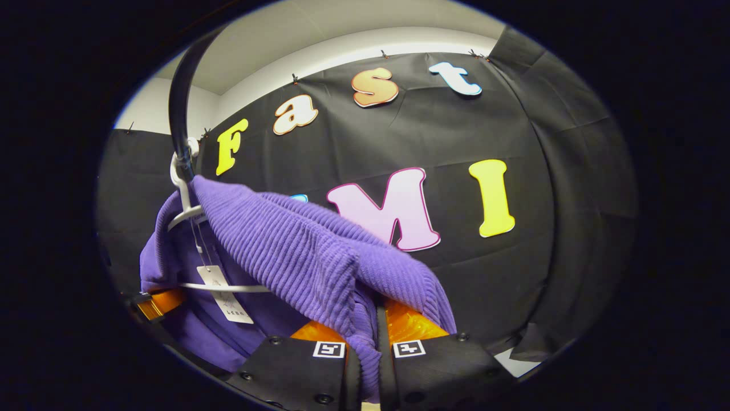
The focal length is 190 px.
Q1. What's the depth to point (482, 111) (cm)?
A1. From where the picture was taken, point (482, 111) is about 52.3 cm away.

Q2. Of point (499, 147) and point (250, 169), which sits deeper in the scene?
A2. When point (499, 147) and point (250, 169) are compared by camera distance, the farther is point (250, 169).

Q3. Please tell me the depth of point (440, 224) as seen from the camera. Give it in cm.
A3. The camera sees point (440, 224) at a depth of 55.6 cm.

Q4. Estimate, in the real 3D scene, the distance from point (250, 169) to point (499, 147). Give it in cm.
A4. Measured point to point, point (250, 169) and point (499, 147) are 106.1 cm apart.

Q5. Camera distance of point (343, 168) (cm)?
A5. From where the picture was taken, point (343, 168) is about 62.5 cm away.

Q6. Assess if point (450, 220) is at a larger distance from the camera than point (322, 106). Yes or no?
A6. No

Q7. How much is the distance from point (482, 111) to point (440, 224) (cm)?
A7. The 3D distance between point (482, 111) and point (440, 224) comes to 56.3 cm.

